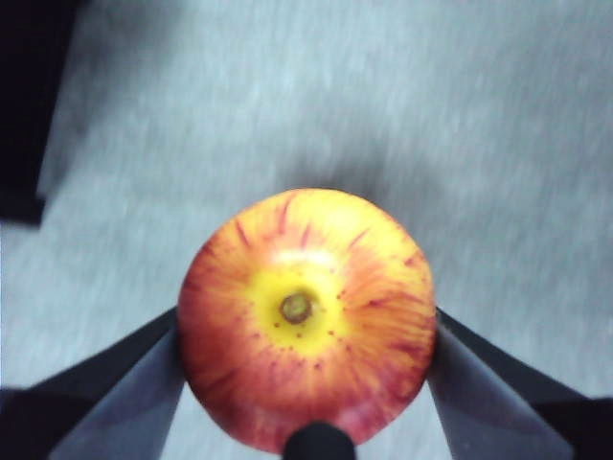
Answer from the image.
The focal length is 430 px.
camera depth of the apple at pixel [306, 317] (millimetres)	97
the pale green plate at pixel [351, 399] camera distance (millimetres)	Not visible.
